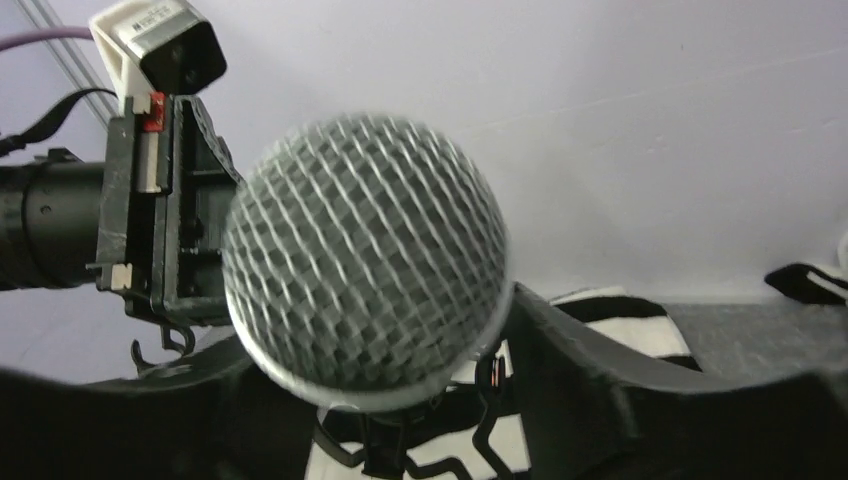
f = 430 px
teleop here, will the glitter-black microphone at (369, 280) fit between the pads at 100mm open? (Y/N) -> Y
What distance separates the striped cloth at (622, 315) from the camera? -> Approximately 45.2cm.
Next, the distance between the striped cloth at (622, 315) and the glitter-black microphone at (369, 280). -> It's about 44.5cm.
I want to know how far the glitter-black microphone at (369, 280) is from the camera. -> The depth is 7.1cm.
